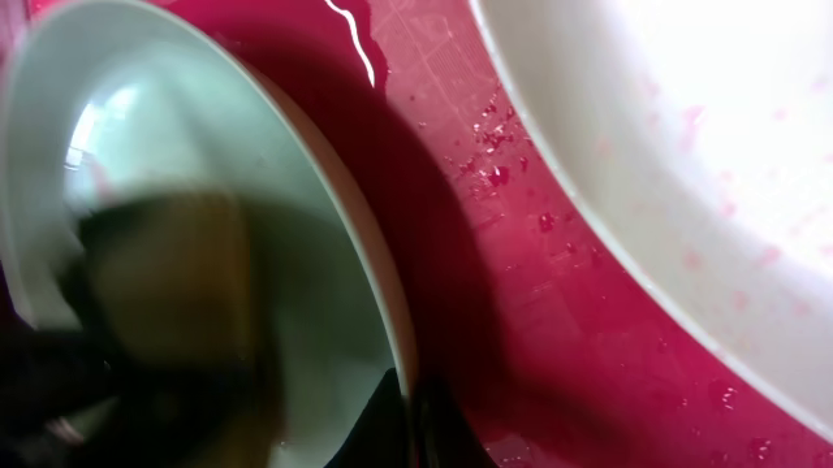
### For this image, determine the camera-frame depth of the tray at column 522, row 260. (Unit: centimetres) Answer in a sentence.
The camera depth at the tray at column 522, row 260 is 8.2 cm.

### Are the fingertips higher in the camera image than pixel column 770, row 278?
No.

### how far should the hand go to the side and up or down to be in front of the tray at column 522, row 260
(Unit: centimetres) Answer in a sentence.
Depth aside, aligning with the tray at column 522, row 260 needs a move of 2.2 cm to the right and 3.2 cm up.

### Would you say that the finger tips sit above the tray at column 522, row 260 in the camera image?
No.

